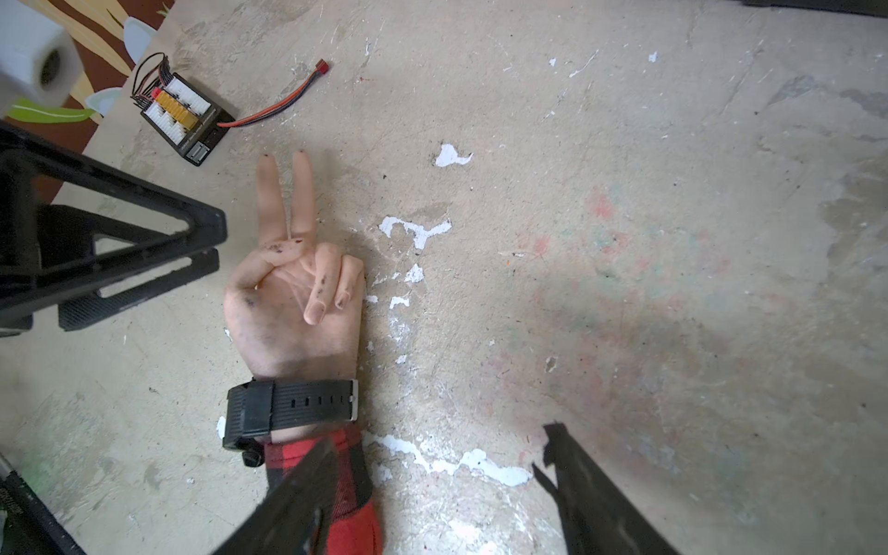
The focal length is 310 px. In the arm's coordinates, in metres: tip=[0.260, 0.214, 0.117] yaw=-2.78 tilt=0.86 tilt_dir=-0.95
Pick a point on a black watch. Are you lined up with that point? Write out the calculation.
Black watch: pixel (266, 405)
Going straight down, the gripper lands at: (494, 428)
Offset right in the picture ≈ -0.120 m
Offset up in the picture ≈ 0.011 m
Picture right, in the arm's axes = (cos(yaw), sin(yaw)) = (cos(-2.78), sin(-2.78)) = (-0.935, -0.354)
Picture up, in the arm's axes = (-sin(yaw), cos(yaw)) = (0.354, -0.935)
Move = offset right * picture right + offset up * picture up = -0.120 * (-0.935, -0.354) + 0.011 * (0.354, -0.935) = (0.116, 0.032) m
Goal = tip + move = (0.260, 0.214) + (0.116, 0.032) = (0.376, 0.246) m
Distance to move = sqrt(0.116^2 + 0.032^2) = 0.120 m
Lined up (within 0.02 m)? 0.120 >= 0.02, so no
